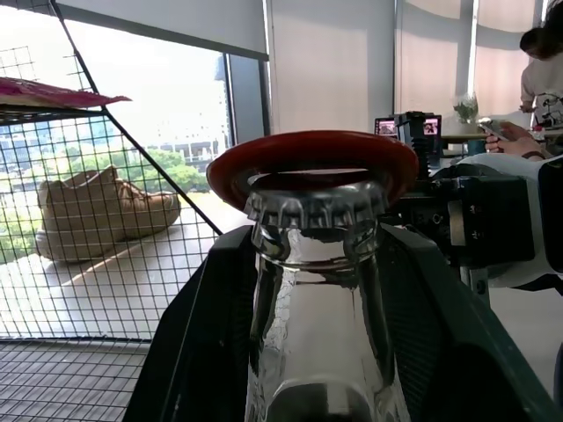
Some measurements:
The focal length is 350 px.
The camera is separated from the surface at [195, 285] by 7.4 cm.
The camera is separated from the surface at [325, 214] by 7.1 cm.
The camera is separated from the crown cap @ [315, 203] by 7.0 cm.
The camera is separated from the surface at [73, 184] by 51.8 cm.
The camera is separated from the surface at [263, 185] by 7.5 cm.
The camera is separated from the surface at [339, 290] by 8.0 cm.
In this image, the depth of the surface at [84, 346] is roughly 29.3 cm.
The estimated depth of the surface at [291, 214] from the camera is 7.2 cm.
